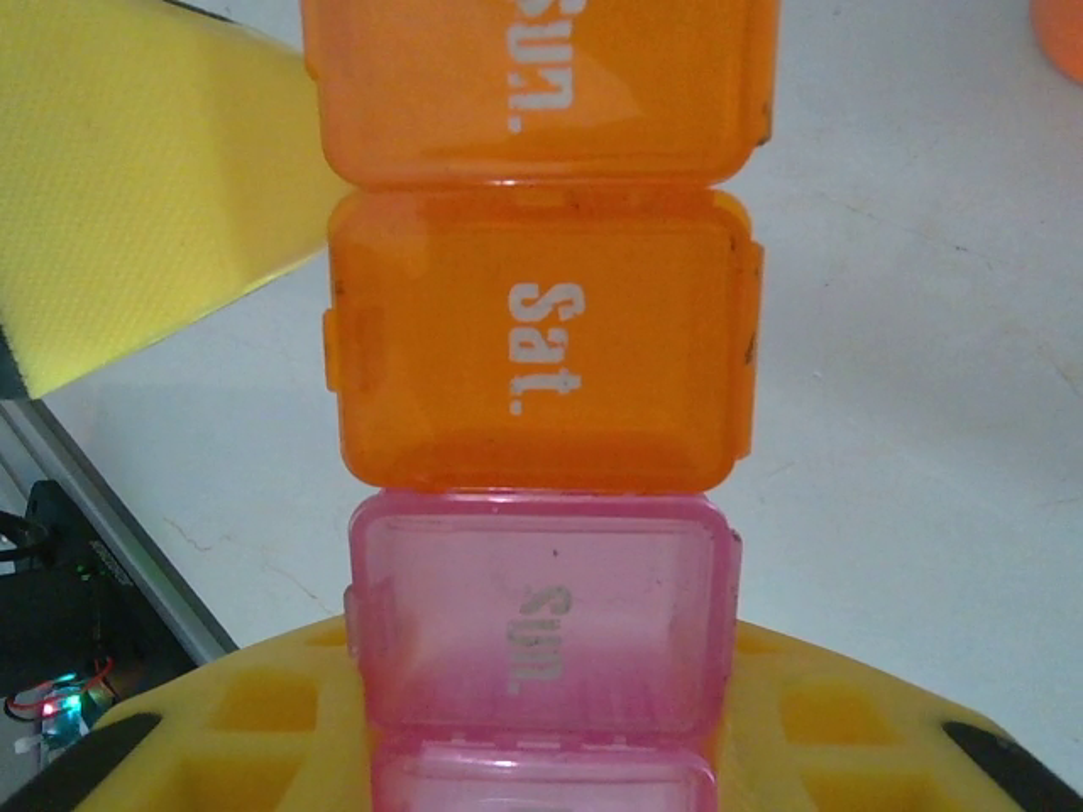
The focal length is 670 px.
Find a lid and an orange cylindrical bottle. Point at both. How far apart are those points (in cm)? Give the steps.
Lid: at (442, 92), depth ≈ 5.9 cm
Orange cylindrical bottle: at (1051, 29), depth ≈ 14.5 cm
Gap in the image plane ≈ 13.3 cm
Depth gap = 14.5 - 5.9 = 8.6 cm
Total distance = sqrt(gap in the image plane^2 + depth gap^2) = sqrt(13.3^2 + 8.6^2) = 15.8 cm
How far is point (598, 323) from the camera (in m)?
0.061
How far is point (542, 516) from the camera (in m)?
0.065
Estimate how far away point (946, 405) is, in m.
0.160
